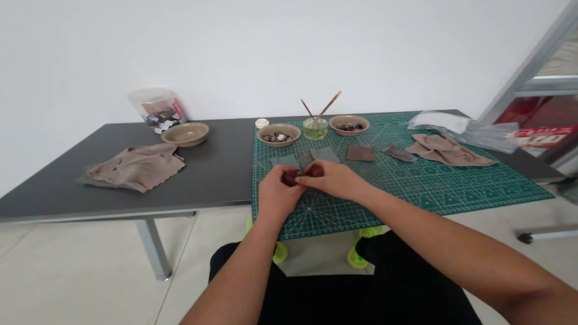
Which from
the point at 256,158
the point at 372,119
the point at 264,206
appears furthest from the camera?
the point at 372,119

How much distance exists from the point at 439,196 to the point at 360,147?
0.22m

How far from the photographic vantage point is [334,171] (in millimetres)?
377

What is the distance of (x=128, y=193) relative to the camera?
0.55 m

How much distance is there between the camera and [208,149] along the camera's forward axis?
629 millimetres

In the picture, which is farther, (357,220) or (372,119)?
(372,119)

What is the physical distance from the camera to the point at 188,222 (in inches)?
49.99

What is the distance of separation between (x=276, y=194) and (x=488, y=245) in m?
0.30

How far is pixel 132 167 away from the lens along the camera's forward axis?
51.7cm

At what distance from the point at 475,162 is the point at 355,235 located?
762 mm

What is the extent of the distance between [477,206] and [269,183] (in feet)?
1.32

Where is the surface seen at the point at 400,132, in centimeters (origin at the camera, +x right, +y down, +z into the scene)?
(32.7, -11.7, 59.3)

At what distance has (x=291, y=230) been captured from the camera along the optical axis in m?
0.42

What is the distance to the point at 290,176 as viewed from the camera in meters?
0.44

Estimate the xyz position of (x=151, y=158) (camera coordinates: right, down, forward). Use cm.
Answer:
(-31.7, -1.7, 53.3)

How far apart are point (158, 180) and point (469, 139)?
0.75m

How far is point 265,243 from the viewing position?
1.184ft

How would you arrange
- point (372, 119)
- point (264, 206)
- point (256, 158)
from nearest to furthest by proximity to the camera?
point (264, 206) → point (256, 158) → point (372, 119)

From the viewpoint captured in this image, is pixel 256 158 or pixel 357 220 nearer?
pixel 357 220

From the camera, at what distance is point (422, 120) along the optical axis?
0.60 m

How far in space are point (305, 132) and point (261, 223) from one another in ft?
1.13

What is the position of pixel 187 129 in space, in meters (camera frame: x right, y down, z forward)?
(-0.272, -0.123, 0.597)
